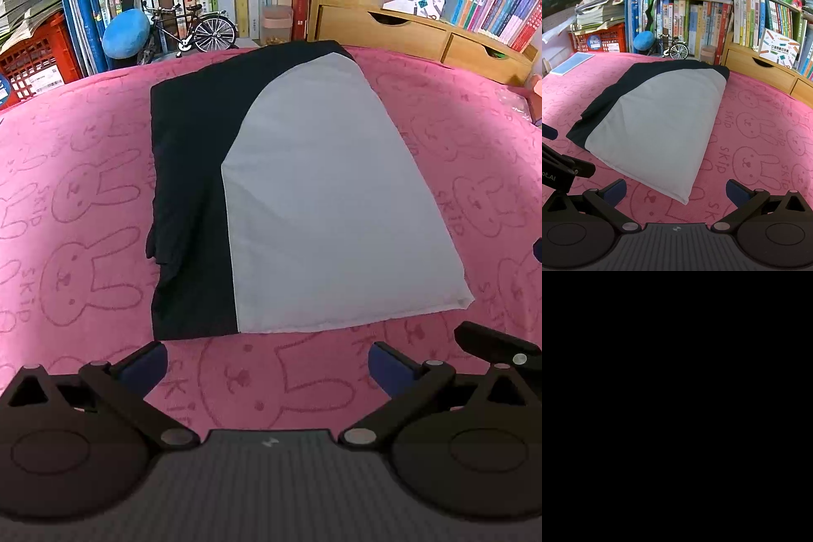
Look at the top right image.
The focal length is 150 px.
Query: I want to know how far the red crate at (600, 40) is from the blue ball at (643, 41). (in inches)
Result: Looks like 8.7 in.
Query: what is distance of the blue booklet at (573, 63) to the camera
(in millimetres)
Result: Depth: 498 mm.
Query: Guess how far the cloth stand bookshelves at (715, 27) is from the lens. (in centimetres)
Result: Somewhere near 39.1 cm.
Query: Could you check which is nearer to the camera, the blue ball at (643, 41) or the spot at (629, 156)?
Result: The spot at (629, 156).
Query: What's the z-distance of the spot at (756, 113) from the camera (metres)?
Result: Depth: 0.327 m.
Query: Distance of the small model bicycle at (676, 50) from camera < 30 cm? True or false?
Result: false
